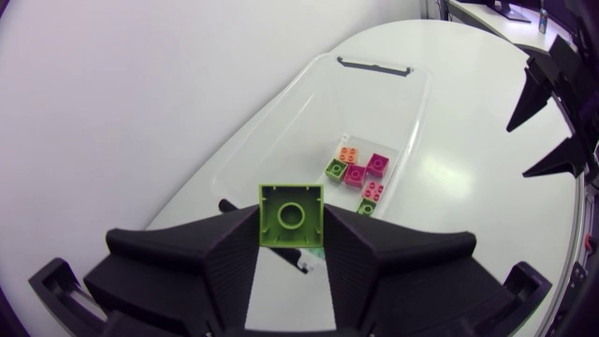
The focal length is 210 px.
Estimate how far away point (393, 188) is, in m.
0.165
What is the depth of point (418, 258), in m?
0.036
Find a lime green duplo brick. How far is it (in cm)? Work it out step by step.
Pixel: (291, 215)
Opposite edges: (291, 184), (291, 247)
Span in the image = 247 − 184 = 63 px
Actual span ≈ 3.2 cm
Distance from the camera = focal length × actual span / span in the image = 210 × 3.2 / 63 = 10.7 cm
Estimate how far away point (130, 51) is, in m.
0.300
